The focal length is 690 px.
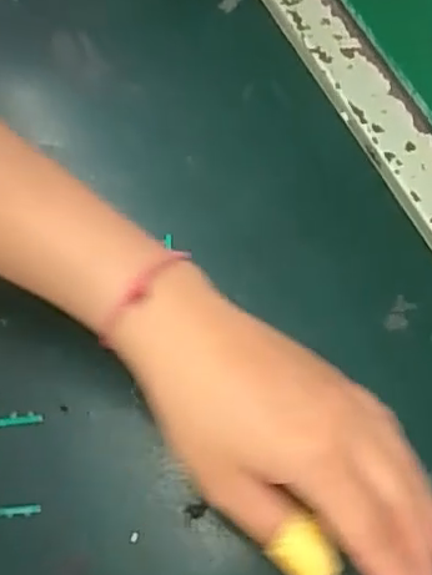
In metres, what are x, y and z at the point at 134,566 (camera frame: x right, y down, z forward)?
(-0.036, 0.128, 0.336)

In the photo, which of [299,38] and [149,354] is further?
[299,38]

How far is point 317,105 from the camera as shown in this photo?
428 millimetres

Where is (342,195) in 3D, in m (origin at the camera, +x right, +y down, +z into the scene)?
(0.075, -0.055, 0.403)

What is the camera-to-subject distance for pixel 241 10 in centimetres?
46.5

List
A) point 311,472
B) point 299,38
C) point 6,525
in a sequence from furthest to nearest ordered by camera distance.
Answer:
point 299,38
point 6,525
point 311,472

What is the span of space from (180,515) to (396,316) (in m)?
0.15

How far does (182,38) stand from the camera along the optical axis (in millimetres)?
452

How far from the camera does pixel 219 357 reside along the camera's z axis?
0.27 metres

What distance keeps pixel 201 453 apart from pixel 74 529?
109 mm

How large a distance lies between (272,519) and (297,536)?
0.45 inches

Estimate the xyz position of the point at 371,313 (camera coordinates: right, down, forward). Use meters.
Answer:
(0.085, 0.014, 0.374)

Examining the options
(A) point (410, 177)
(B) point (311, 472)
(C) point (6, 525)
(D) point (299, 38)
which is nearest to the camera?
(B) point (311, 472)

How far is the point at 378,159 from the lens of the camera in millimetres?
412

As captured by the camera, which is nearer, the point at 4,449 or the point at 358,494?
the point at 358,494

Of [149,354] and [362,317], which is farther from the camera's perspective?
[362,317]

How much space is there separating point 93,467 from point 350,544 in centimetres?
14.5

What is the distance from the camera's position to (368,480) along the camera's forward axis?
0.26m

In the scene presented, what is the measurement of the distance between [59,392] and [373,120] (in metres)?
0.24

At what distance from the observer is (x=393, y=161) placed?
0.41 m

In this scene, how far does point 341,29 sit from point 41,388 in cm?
29.4

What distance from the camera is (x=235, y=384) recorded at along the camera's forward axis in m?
0.27

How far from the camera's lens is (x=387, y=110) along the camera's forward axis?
1.397 feet
